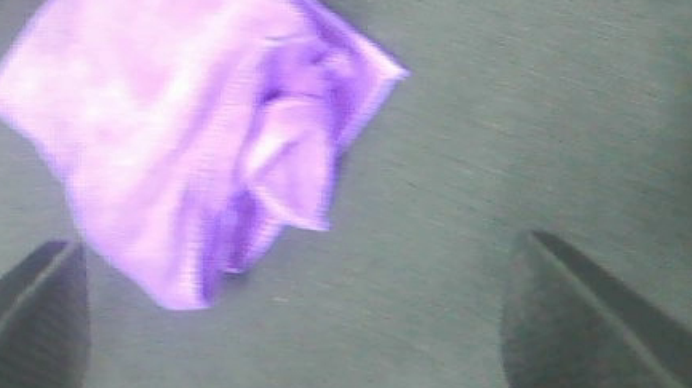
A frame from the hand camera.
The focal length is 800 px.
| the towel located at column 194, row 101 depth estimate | 14.3 inches |
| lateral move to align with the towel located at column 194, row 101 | left by 1.5 inches |
